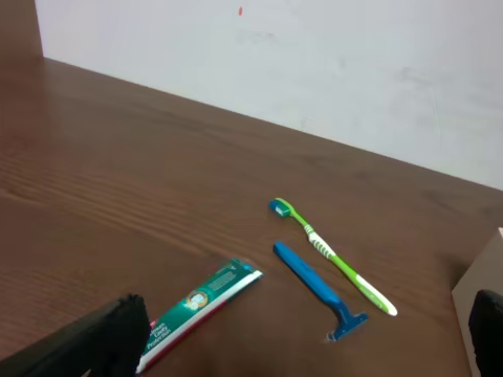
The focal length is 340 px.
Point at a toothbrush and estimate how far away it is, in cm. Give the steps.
Location: (281, 207)
Opposite edges: (273, 200), (396, 313)
Size in pixels = sqrt((396 - 273)^2 + (313 - 200)^2) = 167 px
Real size: about 18.2 cm
Depth = focal length * real size / size in pixels = 340 * 18.2 / 167 = 37.1 cm
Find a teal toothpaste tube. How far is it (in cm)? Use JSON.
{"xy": [237, 275], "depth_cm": 29.6}
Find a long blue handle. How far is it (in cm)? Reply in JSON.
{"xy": [323, 291], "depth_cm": 30.0}
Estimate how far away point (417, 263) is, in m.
0.390
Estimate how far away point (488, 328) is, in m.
0.086
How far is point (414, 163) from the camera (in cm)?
61.8
